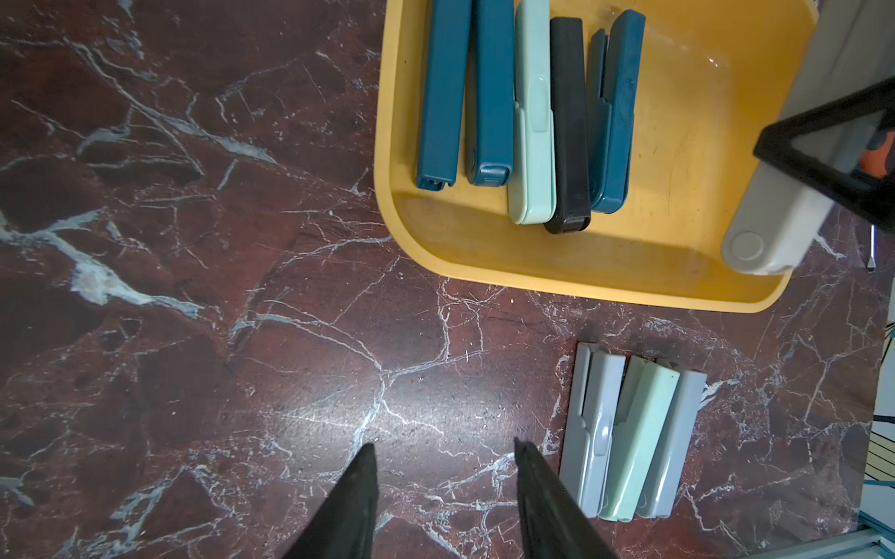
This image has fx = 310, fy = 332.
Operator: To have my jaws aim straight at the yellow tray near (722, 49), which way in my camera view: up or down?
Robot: Up.
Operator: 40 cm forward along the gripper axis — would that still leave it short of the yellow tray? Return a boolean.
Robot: False
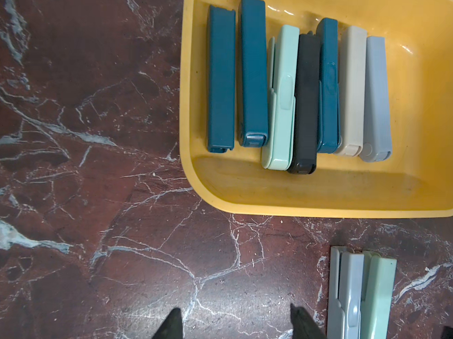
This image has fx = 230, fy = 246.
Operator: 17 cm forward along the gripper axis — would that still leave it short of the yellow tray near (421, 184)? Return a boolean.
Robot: True
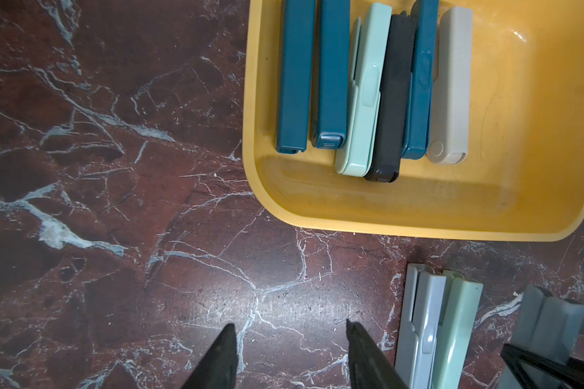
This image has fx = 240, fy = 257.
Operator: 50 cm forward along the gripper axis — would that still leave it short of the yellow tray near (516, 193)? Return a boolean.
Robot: False
